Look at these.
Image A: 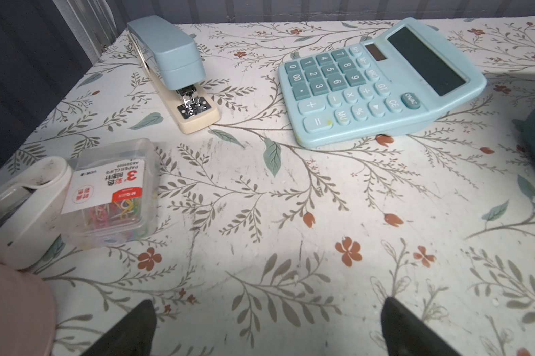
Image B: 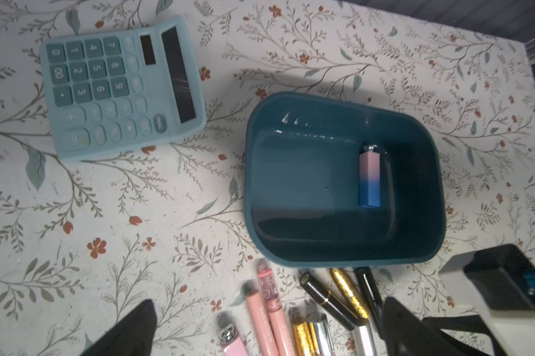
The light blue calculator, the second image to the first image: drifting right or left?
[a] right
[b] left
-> [a]
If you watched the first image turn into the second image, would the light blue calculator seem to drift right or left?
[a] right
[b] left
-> [b]
